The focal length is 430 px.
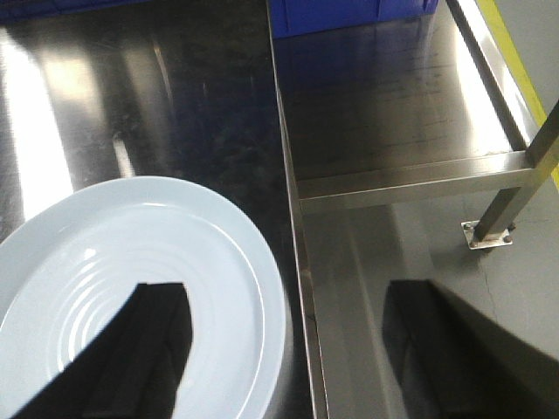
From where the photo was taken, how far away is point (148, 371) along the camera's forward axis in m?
0.083

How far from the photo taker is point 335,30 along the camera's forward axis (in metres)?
0.981

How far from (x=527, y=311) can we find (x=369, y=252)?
0.369 meters

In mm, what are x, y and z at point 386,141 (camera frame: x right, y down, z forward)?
(195, -98, 795)

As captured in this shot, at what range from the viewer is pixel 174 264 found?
26.0 cm

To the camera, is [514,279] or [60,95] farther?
[514,279]

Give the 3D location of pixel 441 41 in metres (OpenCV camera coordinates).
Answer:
(0.338, -0.321, 0.917)

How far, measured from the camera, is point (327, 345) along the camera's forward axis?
1005mm

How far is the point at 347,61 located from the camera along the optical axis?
92.5cm

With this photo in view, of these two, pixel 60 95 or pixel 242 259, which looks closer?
pixel 242 259

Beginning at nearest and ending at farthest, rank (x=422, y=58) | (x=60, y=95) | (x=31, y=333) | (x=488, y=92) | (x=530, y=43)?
(x=31, y=333) < (x=60, y=95) < (x=488, y=92) < (x=422, y=58) < (x=530, y=43)

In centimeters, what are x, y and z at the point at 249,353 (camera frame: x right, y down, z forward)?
(-1.5, 8.1, 22.4)

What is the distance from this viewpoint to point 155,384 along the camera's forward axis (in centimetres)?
8.5

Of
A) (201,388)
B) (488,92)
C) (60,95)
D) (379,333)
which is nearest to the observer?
(201,388)

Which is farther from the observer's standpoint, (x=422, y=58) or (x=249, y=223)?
(x=422, y=58)

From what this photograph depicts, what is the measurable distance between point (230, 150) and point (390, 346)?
0.701 ft

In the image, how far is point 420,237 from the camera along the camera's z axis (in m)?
1.113

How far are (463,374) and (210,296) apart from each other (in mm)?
183

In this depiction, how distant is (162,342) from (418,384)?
52 millimetres

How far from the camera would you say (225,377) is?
22.1 cm

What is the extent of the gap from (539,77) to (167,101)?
4.155 feet

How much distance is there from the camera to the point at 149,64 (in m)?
0.358

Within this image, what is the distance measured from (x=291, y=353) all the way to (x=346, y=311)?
0.847 meters
